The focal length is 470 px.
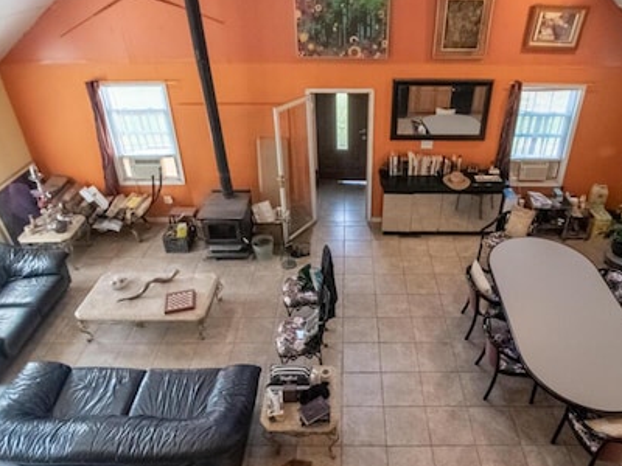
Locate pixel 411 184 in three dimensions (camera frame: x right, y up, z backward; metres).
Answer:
(1.44, 0.70, -6.55)

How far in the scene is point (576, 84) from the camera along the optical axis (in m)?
5.93

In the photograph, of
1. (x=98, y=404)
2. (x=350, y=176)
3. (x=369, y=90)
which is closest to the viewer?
(x=98, y=404)

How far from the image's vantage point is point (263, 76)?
626 cm

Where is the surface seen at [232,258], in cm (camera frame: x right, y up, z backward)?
(-104, -34, -657)

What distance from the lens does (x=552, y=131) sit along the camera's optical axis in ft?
21.0

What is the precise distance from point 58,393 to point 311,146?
425 cm

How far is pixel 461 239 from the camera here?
6712 millimetres

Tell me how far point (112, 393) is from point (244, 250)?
2669 millimetres

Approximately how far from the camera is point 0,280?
18.9 feet

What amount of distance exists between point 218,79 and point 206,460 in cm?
461

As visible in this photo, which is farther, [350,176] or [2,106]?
[350,176]

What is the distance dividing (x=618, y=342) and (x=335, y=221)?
4.38 m

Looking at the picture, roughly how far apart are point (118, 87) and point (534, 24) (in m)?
5.46

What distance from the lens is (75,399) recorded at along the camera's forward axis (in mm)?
4260

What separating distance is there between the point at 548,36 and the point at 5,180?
23.9 ft

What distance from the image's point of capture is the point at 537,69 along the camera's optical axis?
19.3 ft

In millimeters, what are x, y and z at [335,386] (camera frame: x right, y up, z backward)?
(217, -1274, -3948)

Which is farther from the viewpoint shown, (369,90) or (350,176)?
(350,176)

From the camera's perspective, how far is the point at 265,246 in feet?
21.2

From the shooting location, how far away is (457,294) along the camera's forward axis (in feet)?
18.6

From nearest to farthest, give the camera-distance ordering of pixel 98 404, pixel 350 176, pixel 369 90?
1. pixel 98 404
2. pixel 369 90
3. pixel 350 176
